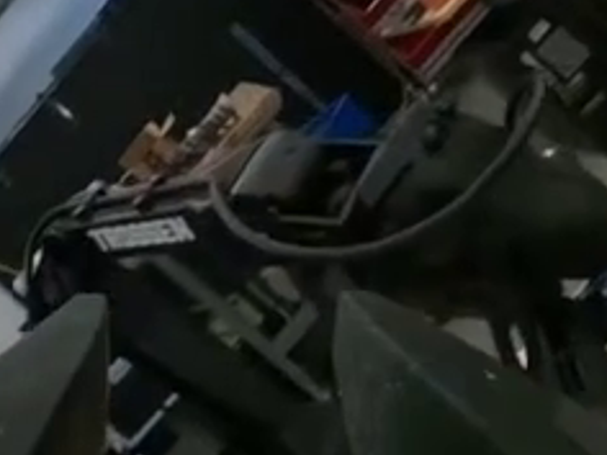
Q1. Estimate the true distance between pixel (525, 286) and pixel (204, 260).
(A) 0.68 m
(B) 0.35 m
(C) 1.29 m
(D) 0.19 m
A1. D

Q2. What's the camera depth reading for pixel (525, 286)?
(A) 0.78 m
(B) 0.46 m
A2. B

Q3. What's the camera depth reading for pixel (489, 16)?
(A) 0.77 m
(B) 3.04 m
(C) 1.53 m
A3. B

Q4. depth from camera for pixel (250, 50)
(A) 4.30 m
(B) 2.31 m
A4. A

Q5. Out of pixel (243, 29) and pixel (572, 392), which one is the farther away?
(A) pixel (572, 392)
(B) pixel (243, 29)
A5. B

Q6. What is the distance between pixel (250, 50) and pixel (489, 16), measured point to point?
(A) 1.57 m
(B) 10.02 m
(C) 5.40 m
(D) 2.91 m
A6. A

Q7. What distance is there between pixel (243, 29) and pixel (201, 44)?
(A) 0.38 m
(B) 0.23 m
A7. B

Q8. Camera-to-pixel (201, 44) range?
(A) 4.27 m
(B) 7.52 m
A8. A

